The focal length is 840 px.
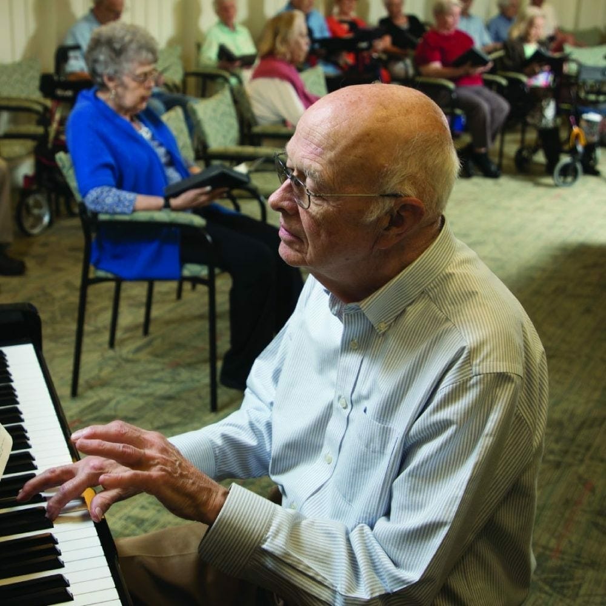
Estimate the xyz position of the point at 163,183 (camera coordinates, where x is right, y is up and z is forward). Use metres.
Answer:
(-0.52, 0.45, 3.15)

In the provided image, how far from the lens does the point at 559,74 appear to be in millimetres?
6734

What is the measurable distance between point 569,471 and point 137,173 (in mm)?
1806

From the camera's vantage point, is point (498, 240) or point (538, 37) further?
point (538, 37)

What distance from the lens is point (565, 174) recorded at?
6.52 m

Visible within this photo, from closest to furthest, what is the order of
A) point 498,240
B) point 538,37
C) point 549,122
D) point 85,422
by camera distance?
point 85,422 → point 498,240 → point 549,122 → point 538,37

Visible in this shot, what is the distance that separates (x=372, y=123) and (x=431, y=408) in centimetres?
41

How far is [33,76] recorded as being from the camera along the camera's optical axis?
5.61 meters

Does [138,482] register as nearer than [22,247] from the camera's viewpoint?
Yes

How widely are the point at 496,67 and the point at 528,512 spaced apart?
25.6ft

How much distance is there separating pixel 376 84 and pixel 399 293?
0.31m

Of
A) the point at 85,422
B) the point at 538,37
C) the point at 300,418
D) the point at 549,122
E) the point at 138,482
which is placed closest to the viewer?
the point at 138,482

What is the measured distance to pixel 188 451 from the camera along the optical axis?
146cm

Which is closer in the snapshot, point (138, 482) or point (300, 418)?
point (138, 482)

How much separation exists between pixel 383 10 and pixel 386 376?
29.2 ft

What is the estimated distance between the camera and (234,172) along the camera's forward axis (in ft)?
9.68

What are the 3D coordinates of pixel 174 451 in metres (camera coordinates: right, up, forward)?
(-0.18, -0.21, 1.19)

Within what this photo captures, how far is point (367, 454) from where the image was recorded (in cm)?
125

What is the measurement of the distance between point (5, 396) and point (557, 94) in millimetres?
6110

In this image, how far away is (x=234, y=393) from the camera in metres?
3.12

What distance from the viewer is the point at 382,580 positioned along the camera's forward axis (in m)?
1.17

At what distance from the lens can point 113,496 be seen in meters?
1.19

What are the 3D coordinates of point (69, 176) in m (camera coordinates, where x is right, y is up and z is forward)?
(-0.80, 0.43, 2.88)
